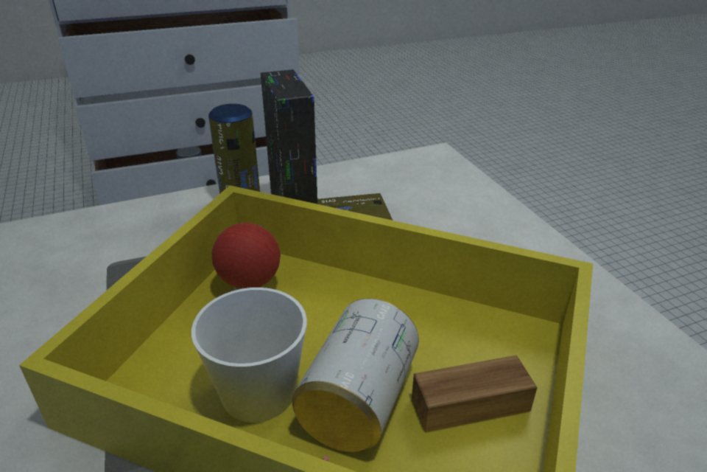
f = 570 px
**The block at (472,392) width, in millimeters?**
46 mm

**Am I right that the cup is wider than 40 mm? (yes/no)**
yes

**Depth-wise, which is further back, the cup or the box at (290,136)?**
the box

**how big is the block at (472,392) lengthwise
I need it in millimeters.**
100 mm

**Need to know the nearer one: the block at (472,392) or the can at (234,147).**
the block

